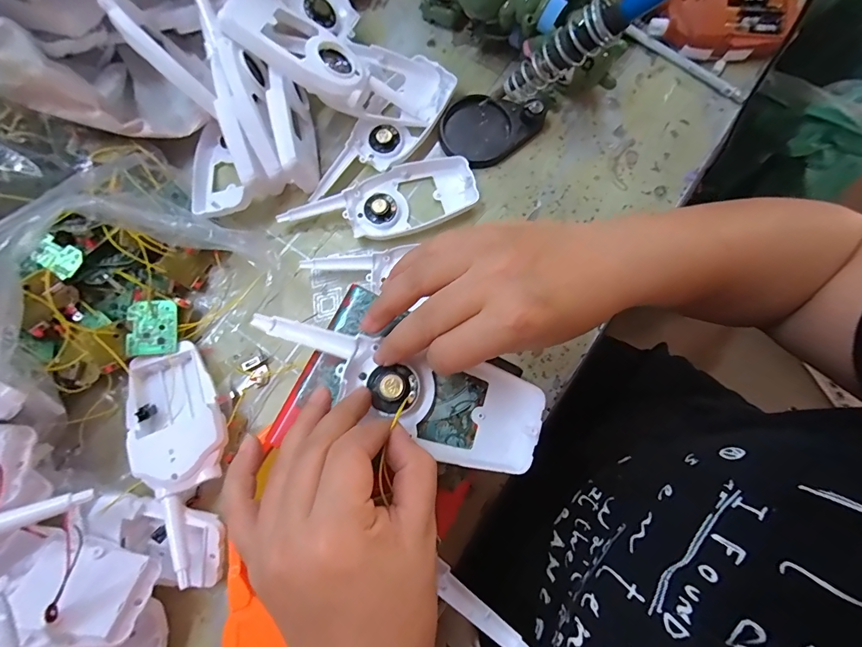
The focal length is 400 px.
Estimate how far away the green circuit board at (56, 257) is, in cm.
30.4
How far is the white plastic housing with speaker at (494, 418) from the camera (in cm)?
22.8
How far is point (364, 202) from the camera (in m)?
0.343
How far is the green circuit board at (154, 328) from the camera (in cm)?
31.6
